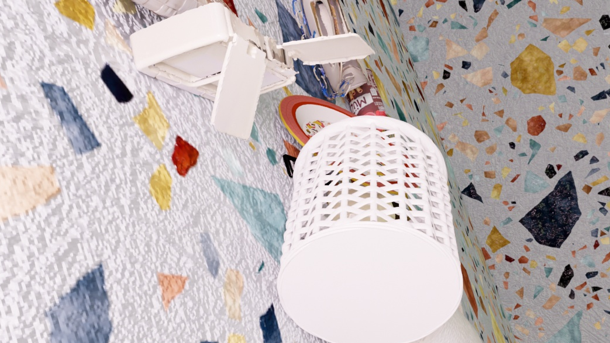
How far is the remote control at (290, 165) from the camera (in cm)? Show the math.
Opposite edges: (282, 155), (328, 185)
Real span across the line of sight ≈ 7.6 cm
Span in the image = √((328 − 282)² + (185 − 155)²) = 55 px
Focal length ≈ 540 px
Depth = focal length × real span / span in the image = 540 × 7.6 / 55 = 74.6 cm
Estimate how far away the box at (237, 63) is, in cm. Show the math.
Opposite edges: (131, 36), (373, 52)
Real span across the line of sight ≈ 22.0 cm
Span in the image = √((373 − 131)² + (52 − 36)²) = 243 px
Depth = focal length × real span / span in the image = 540 × 22.0 / 243 = 48.9 cm
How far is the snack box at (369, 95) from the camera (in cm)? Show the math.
Opposite edges: (367, 69), (383, 116)
Real span across the line of sight ≈ 10.3 cm
Span in the image = √((383 − 367)² + (116 − 69)²) = 50 px
Depth = focal length × real span / span in the image = 540 × 10.3 / 50 = 111.2 cm
